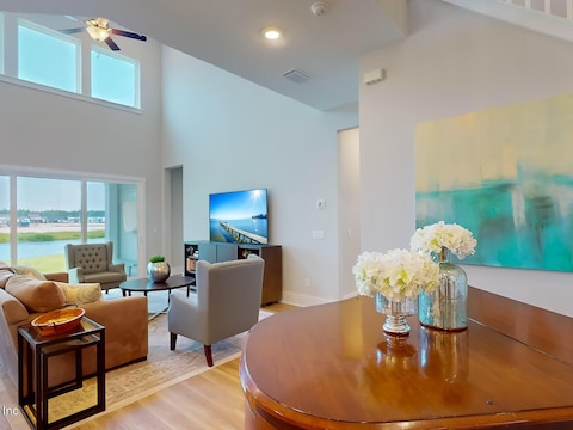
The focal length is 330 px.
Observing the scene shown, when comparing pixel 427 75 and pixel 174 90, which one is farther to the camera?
pixel 174 90

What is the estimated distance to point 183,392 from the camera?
97.6 inches

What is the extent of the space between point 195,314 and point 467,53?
3027mm

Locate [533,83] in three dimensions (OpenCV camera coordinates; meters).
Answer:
(1.62, -0.87, 2.15)

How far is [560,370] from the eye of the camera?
3.01 feet

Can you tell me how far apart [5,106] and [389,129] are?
20.4 ft

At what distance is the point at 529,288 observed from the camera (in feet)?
7.19

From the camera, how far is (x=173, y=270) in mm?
7577

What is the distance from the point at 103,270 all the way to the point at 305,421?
19.4 ft

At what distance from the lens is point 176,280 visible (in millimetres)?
4342

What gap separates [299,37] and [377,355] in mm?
2457

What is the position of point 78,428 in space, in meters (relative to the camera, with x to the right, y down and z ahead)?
(-1.30, 1.33, 2.07)

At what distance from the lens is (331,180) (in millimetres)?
4492

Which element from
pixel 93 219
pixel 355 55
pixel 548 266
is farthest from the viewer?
pixel 93 219

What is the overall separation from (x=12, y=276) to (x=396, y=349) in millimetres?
3189

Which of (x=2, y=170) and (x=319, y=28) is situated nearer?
(x=319, y=28)

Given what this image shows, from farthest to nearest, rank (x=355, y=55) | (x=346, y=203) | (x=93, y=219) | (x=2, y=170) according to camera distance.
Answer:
1. (x=93, y=219)
2. (x=2, y=170)
3. (x=346, y=203)
4. (x=355, y=55)

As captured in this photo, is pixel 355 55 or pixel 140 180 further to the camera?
pixel 140 180

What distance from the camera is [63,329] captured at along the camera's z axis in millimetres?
2198

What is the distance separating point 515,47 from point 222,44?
2.16 meters

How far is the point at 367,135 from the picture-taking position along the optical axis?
300cm

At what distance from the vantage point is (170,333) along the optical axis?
11.1ft

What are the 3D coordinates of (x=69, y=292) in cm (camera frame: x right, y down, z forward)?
(-184, 65, 281)
